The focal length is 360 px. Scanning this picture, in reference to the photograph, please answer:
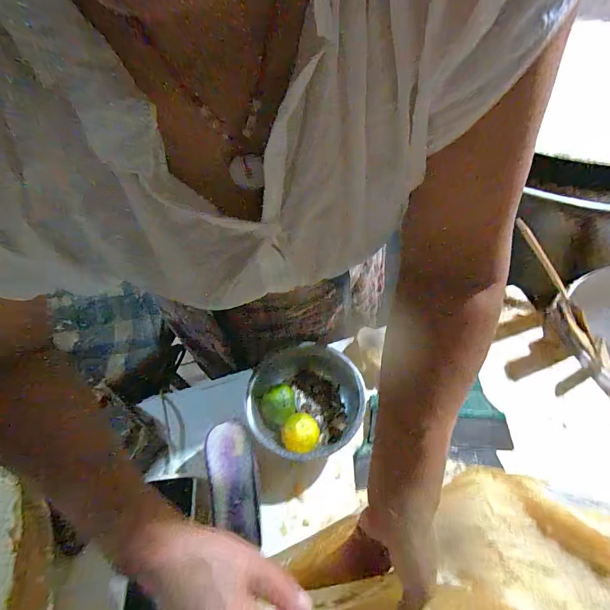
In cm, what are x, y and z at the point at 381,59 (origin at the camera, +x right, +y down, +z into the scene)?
(3.7, -11.8, 17.1)

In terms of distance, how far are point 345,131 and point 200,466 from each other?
484mm

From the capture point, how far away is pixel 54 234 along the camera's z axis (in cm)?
21.4

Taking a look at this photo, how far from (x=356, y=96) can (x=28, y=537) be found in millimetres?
581

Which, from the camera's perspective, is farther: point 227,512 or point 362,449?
point 362,449

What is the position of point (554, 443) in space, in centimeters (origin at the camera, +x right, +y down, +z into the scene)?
(35.4, 19.7, 50.4)

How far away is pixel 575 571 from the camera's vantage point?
386 millimetres

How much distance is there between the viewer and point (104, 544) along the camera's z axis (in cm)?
45.0

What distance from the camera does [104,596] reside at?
1.376ft

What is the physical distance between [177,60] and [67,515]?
54.0cm

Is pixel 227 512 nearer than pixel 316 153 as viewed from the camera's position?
No

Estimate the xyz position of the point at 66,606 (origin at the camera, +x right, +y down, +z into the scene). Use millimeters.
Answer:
(-272, 343, 405)

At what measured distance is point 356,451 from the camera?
0.510 m

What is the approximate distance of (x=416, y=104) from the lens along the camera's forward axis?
0.187 m

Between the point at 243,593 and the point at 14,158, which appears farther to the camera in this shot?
the point at 243,593

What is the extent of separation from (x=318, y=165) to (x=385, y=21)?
0.074 meters

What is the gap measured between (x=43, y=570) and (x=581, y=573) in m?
0.607

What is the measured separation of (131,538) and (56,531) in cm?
8.9

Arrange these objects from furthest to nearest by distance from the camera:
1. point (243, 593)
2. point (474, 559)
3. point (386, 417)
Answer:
point (474, 559), point (386, 417), point (243, 593)

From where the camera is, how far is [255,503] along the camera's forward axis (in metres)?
0.443

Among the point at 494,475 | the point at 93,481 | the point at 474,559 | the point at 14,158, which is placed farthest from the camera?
the point at 93,481

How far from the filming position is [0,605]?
0.392 meters

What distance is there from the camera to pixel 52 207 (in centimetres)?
20.2
